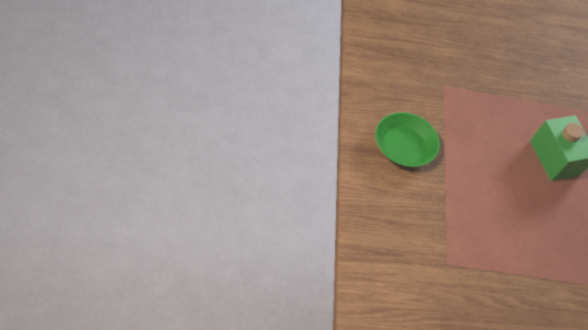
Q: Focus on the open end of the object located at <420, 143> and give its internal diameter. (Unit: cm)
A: about 10.7 centimetres
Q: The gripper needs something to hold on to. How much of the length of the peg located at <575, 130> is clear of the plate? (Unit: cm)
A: about 1.5 centimetres
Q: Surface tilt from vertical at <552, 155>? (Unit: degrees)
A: about 0°
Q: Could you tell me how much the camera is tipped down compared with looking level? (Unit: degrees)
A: about 56°
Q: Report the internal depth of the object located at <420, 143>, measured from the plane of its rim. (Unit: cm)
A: about 1.8 centimetres
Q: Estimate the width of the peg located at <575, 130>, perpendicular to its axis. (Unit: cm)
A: about 3.1 centimetres
